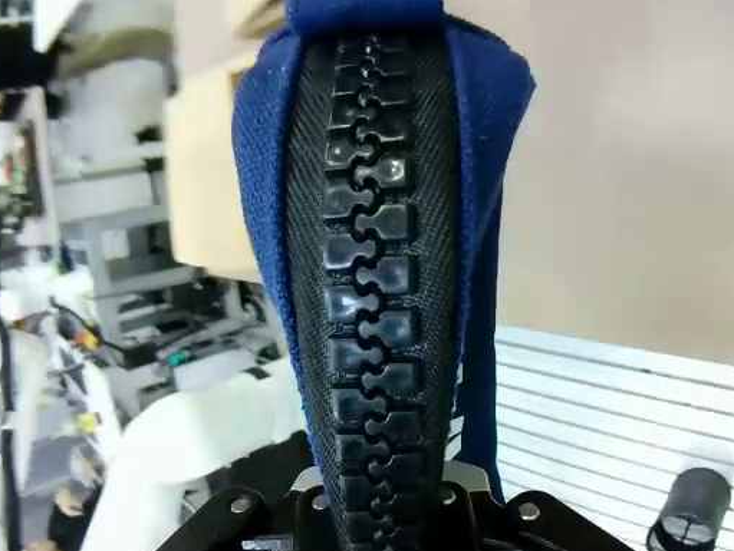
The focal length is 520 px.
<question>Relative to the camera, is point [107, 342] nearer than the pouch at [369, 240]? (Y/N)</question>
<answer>N.</answer>
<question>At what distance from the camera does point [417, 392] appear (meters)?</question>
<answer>0.073 m.</answer>
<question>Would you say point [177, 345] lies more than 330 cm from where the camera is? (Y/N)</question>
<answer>N.</answer>
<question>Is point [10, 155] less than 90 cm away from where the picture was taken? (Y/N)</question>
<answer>N.</answer>
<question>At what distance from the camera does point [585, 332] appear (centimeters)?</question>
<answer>42.5 cm.</answer>
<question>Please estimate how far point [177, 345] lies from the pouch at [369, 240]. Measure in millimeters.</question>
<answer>2260 mm.</answer>
